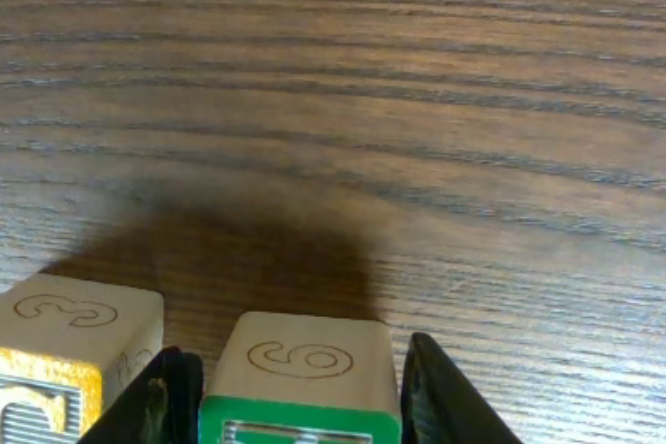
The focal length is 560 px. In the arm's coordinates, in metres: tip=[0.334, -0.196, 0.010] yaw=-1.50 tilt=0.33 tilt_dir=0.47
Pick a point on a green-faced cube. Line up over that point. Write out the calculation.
Green-faced cube: pixel (302, 400)
Going straight down, the gripper lands at: (276, 377)
Error right in the image: about 0.006 m
Error up in the image: about 0.005 m, ignoring height (the point only appears below the landing spot because of the viewpoint)
Image right, in the arm's axes = (cos(yaw), sin(yaw)) = (cos(-1.50), sin(-1.50)) = (0.071, -0.997)
Image up, in the arm's axes = (-sin(yaw), cos(yaw)) = (0.997, 0.071)
Move = error right * image right + error up * image up = 0.006 * (0.071, -0.997) + 0.005 * (0.997, 0.071) = (0.005, -0.006) m
Target = tip + move = (0.334, -0.196) + (0.005, -0.006) = (0.339, -0.202) m
Distance to move = sqrt(0.005^2 + (-0.006)^2) = 0.008 m
Lined up to begin with (within 0.02 m)? 0.008 < 0.02, so yes
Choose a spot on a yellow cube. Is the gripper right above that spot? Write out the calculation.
Yellow cube: pixel (37, 360)
Going straight down, the gripper lands at: (276, 377)
Error right in the image: about -0.037 m
Error up in the image: about 0.006 m
Image right, in the arm's axes = (cos(yaw), sin(yaw)) = (cos(-1.50), sin(-1.50)) = (0.071, -0.997)
Image up, in the arm's axes = (-sin(yaw), cos(yaw)) = (0.997, 0.071)
Move = error right * image right + error up * image up = -0.037 * (0.071, -0.997) + 0.006 * (0.997, 0.071) = (0.003, 0.037) m
Target = tip + move = (0.334, -0.196) + (0.003, 0.037) = (0.337, -0.159) m
Distance to move = sqrt(0.003^2 + 0.037^2) = 0.037 m
Lined up (within 0.02 m)? 0.037 >= 0.02, so no
